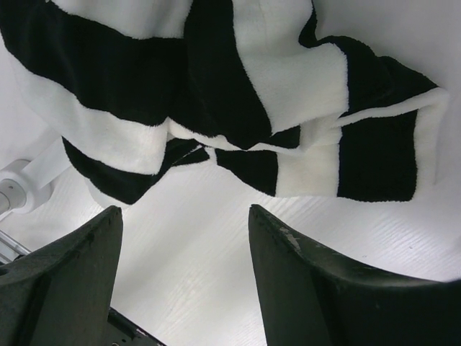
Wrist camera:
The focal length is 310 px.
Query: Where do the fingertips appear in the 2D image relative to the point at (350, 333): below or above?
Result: above
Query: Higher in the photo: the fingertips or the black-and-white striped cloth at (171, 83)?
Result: the black-and-white striped cloth at (171, 83)
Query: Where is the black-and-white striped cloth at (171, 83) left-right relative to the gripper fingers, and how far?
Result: 8 millimeters left
